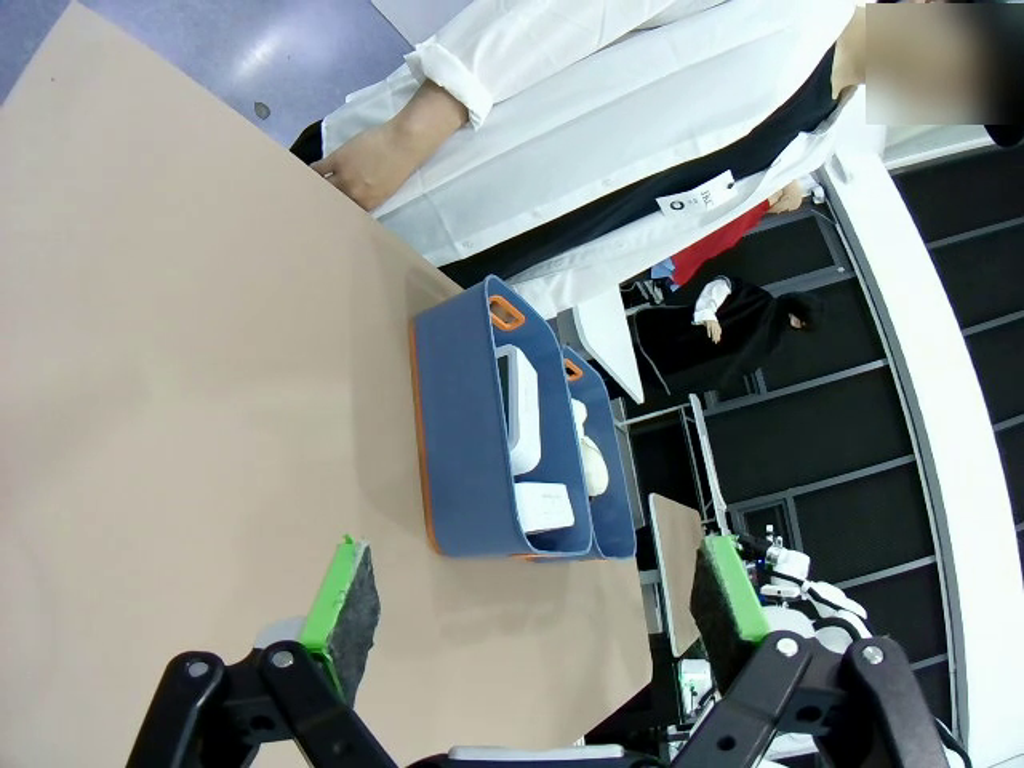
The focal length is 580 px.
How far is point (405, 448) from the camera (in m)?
0.521
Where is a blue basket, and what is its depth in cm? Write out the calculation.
Pixel: (456, 336)
Endpoints: (477, 285), (513, 556)
Size in the image = sqrt((513 - 477)^2 + (556 - 285)^2) = 273 px
True size: about 25.5 cm
Depth = focal length * true size / size in the image = 580 * 25.5 / 273 = 54.2 cm
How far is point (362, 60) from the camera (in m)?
2.370
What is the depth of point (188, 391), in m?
0.318
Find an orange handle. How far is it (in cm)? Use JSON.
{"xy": [509, 320], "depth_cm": 67.4}
